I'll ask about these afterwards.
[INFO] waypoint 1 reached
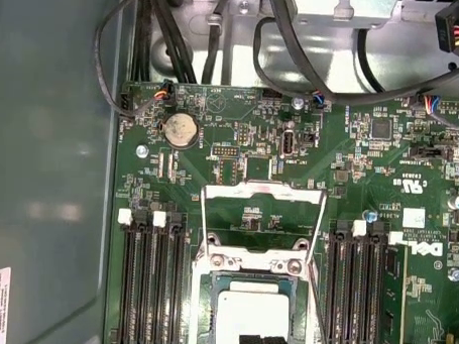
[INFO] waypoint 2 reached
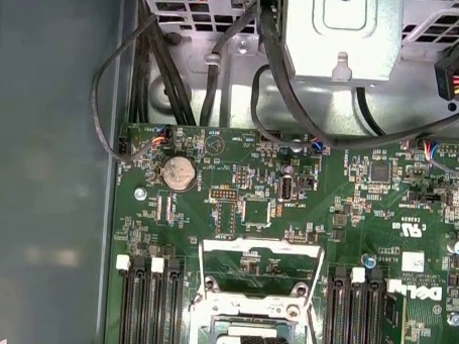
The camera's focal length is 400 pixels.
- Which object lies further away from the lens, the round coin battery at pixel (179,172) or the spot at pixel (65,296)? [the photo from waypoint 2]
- The round coin battery at pixel (179,172)
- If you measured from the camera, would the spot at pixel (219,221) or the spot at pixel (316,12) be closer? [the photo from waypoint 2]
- The spot at pixel (316,12)
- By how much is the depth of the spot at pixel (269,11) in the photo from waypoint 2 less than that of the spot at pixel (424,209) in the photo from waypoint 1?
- 54 millimeters
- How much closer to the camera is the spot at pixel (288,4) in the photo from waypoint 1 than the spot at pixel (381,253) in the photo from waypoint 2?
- 65 millimeters
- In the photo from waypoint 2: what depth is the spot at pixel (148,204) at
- Around 248 millimeters
